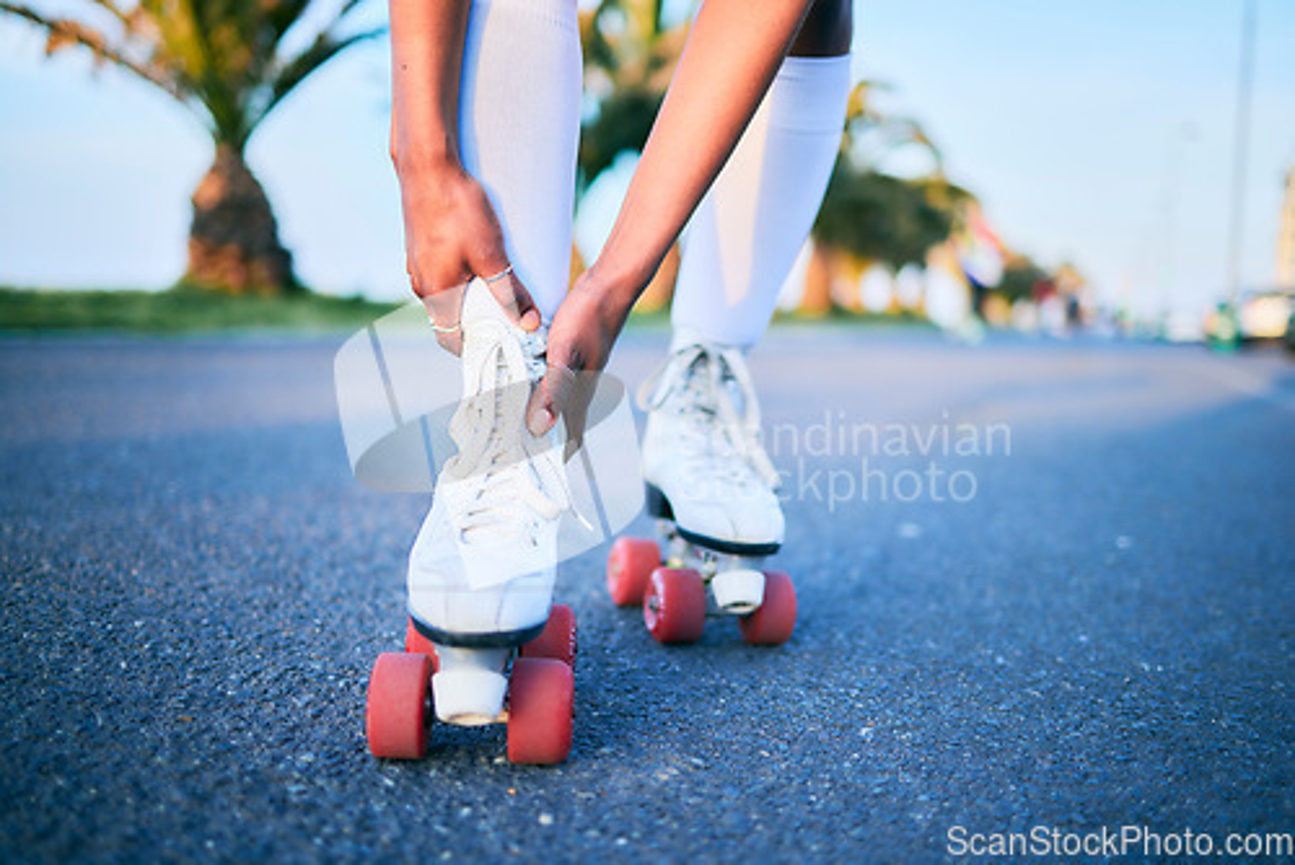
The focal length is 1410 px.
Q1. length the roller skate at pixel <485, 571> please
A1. 280 mm

